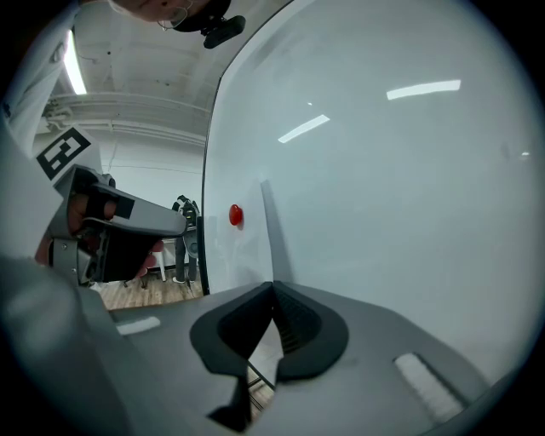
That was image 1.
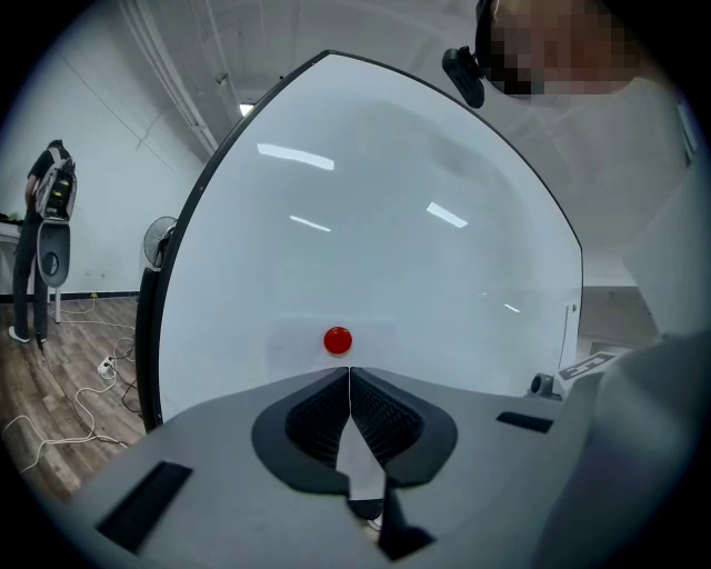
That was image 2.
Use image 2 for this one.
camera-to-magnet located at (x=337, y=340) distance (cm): 17.6
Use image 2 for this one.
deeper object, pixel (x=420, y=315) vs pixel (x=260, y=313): pixel (x=420, y=315)
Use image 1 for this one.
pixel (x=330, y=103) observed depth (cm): 7.9
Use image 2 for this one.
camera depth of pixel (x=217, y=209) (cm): 15.3
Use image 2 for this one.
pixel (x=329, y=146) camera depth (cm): 17.8
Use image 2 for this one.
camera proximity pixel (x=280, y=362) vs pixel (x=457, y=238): pixel (x=280, y=362)
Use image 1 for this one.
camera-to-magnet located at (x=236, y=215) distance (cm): 17.4
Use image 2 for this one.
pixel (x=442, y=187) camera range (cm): 20.6
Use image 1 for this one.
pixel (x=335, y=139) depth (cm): 8.0
